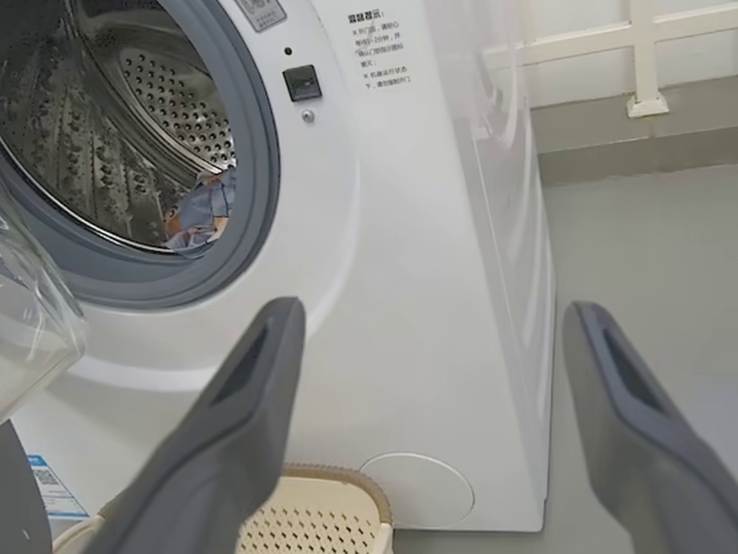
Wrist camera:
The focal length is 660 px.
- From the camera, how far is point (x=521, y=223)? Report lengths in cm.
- 59.3 centimetres.
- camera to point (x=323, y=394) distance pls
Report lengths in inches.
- The depth is 21.0 inches.
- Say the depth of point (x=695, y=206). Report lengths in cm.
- Approximately 97.8 centimetres.
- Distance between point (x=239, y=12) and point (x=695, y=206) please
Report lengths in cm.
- Somewhere around 83.5 centimetres.
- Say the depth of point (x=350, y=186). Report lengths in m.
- Somewhere near 0.443 metres.
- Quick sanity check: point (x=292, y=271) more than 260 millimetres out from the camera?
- Yep.
